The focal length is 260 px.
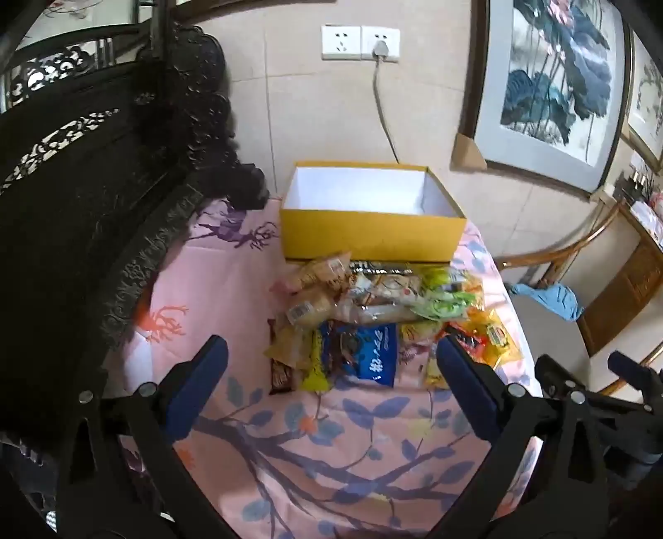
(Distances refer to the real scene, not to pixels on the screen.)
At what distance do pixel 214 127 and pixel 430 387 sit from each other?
642 millimetres

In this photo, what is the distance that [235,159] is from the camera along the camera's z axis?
53.2 centimetres

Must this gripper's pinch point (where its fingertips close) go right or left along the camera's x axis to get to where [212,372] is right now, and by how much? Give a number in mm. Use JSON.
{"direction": "left", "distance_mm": 48}

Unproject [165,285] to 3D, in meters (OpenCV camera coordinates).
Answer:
(-0.315, 0.039, 0.413)

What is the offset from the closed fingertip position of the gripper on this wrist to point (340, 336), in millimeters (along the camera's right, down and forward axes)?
(13, 61, 204)

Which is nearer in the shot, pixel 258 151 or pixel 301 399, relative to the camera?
pixel 301 399

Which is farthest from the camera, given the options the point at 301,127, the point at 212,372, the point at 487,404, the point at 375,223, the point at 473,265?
the point at 301,127

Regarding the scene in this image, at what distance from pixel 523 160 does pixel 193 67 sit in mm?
846

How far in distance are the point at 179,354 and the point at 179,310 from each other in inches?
3.56

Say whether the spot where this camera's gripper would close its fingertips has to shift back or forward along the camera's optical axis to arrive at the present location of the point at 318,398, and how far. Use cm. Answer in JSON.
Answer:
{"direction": "forward", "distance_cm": 17.2}

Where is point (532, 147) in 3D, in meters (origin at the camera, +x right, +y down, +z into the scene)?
(0.552, -0.321, 0.479)

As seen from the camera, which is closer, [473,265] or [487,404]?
[487,404]

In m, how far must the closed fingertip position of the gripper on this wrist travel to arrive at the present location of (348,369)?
0.207

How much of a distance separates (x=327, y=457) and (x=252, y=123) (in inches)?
26.55

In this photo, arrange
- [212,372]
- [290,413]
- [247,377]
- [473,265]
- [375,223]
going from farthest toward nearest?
[473,265] → [375,223] → [247,377] → [290,413] → [212,372]

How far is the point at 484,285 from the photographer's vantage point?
1.430ft

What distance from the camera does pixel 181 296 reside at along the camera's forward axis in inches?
16.22

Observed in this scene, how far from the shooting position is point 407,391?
307 millimetres

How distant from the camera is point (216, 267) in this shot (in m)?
0.469

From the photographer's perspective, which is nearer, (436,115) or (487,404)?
(487,404)

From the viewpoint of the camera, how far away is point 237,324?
37.9 centimetres

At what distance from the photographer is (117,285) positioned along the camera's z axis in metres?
0.311

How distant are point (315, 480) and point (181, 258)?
0.485 metres

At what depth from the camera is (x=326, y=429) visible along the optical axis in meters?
0.271

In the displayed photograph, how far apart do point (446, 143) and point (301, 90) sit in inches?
14.88

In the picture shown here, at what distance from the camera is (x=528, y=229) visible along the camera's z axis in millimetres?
705

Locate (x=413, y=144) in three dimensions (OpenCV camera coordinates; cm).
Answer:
(20.4, -29.9, 56.1)
